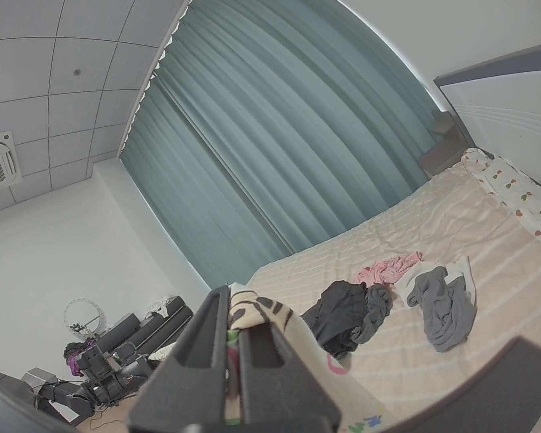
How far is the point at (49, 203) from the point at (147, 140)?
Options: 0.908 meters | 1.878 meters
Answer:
1.878 meters
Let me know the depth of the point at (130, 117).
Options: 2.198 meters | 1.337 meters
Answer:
2.198 meters
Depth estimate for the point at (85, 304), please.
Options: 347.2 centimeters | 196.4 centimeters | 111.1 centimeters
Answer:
196.4 centimeters
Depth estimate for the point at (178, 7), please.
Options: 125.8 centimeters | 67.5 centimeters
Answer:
125.8 centimeters
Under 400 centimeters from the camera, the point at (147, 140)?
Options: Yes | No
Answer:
Yes
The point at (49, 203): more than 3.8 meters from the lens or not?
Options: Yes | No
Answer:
No
